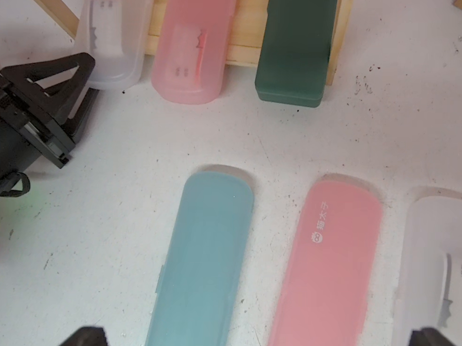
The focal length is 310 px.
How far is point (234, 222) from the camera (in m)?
0.321
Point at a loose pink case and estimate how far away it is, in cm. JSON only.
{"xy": [320, 305], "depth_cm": 28.8}
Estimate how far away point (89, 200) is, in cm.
35.1
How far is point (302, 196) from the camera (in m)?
0.333
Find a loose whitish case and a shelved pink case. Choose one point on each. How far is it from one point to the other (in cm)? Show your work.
Loose whitish case: at (446, 277), depth: about 28.9 cm
Shelved pink case: at (198, 15), depth: about 34.9 cm
Difference in the image plane: about 34.9 cm
Depth difference = 34.9 - 28.9 = 6.0 cm
Total distance = sqrt(difference in the image plane^2 + depth difference^2) = sqrt(34.9^2 + 6.0^2) = 35.4 cm
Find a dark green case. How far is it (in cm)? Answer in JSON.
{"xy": [298, 15], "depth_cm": 32.7}
